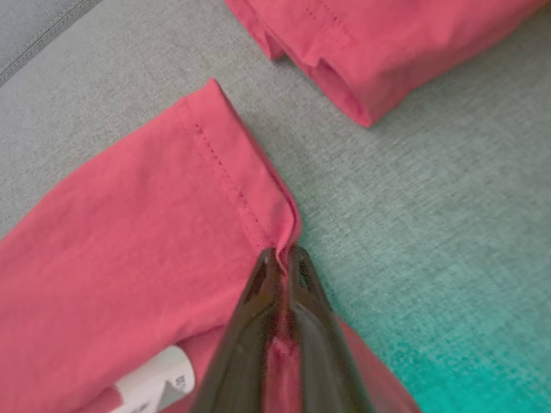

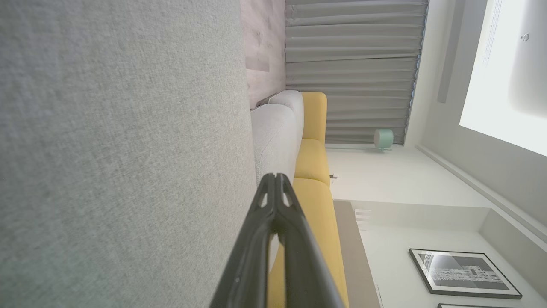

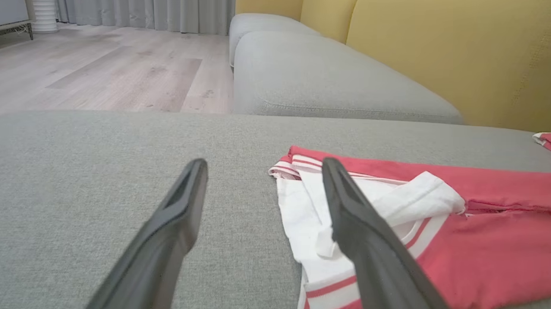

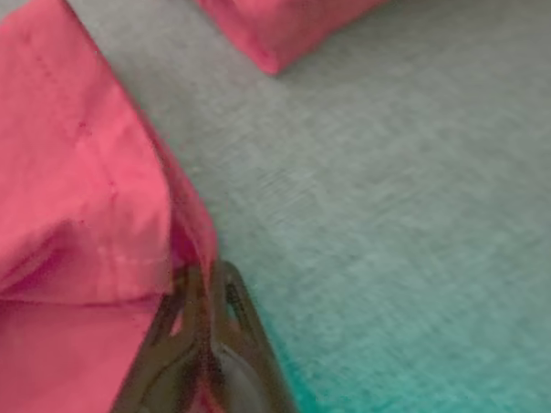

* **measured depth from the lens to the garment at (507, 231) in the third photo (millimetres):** 255
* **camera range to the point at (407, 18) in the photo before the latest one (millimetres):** 1069
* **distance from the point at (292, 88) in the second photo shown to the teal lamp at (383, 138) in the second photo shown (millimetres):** 1610
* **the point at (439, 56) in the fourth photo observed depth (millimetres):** 116
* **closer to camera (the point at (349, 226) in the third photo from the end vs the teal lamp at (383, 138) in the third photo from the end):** point at (349, 226) in the third photo from the end
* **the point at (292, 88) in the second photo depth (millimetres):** 3419
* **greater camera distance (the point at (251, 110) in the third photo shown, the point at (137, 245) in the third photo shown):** point at (251, 110) in the third photo shown
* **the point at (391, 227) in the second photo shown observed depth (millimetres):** 1911
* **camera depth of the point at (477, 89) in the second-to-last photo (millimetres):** 756
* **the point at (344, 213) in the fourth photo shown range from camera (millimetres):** 104
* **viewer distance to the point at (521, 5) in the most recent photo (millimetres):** 121
